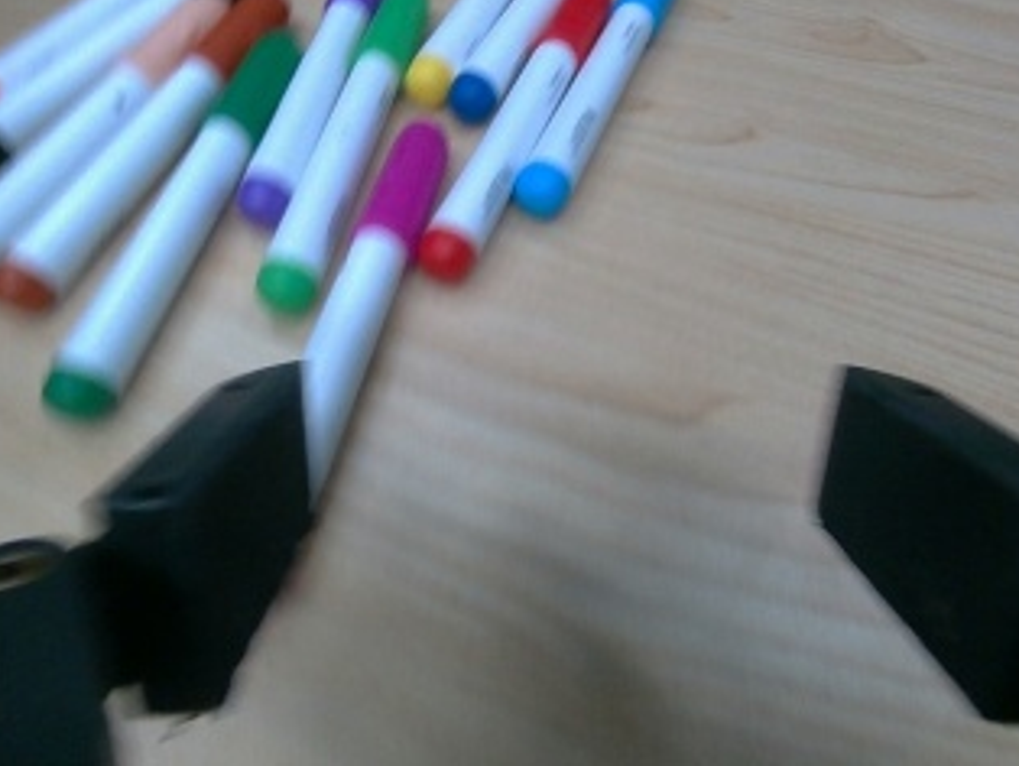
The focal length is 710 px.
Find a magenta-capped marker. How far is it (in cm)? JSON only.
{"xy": [397, 209], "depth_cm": 17.9}
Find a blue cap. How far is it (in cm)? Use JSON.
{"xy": [540, 183], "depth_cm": 19.0}
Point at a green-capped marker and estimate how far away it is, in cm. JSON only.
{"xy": [102, 352], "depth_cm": 15.6}
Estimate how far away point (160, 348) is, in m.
0.17
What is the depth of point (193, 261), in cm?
18.5
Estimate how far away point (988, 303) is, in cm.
18.8
